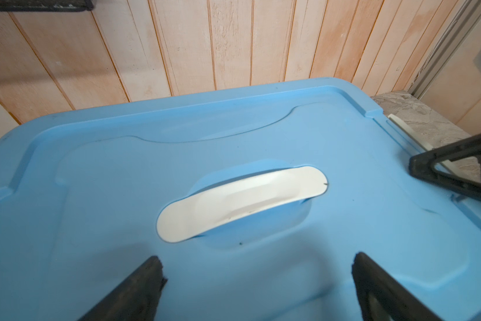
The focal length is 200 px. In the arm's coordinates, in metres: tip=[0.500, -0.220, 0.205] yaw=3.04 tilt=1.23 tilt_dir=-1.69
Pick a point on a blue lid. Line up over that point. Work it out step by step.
Blue lid: pixel (84, 173)
Where the gripper would land: (253, 274)
Gap right in the image ~ -0.116 m
Gap up in the image ~ 0.055 m
Image right, in the arm's axes = (cos(yaw), sin(yaw)) = (cos(3.04), sin(3.04)) = (-0.995, 0.101)
Image up, in the arm's axes = (-sin(yaw), cos(yaw)) = (-0.101, -0.995)
Move = gap right * image right + gap up * image up = -0.116 * (-0.995, 0.101) + 0.055 * (-0.101, -0.995) = (0.110, -0.066) m
New position = tip + move = (0.500, -0.220) + (0.110, -0.066) = (0.610, -0.286) m
Distance to move = sqrt(0.110**2 + (-0.066)**2) = 0.128 m
Lined up before the move (within 0.02 m)? 0.128 >= 0.02, so no
